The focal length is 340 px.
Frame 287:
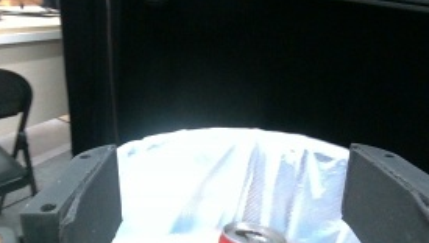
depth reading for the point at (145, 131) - 178 centimeters.
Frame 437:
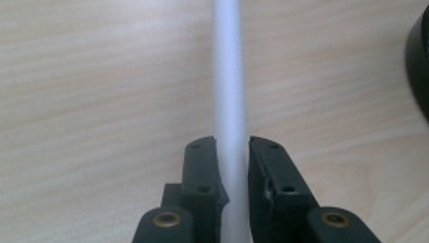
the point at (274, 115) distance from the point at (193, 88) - 4 centimeters.
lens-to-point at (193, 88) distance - 18 centimeters.
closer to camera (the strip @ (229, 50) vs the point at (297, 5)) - The strip @ (229, 50).
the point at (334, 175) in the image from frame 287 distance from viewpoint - 27 centimeters.
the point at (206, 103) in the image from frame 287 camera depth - 158 centimeters.
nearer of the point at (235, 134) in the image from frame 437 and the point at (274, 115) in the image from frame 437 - The point at (235, 134) in the image from frame 437.
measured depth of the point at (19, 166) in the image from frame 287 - 108 centimeters.
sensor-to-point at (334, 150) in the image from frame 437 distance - 17 centimeters.
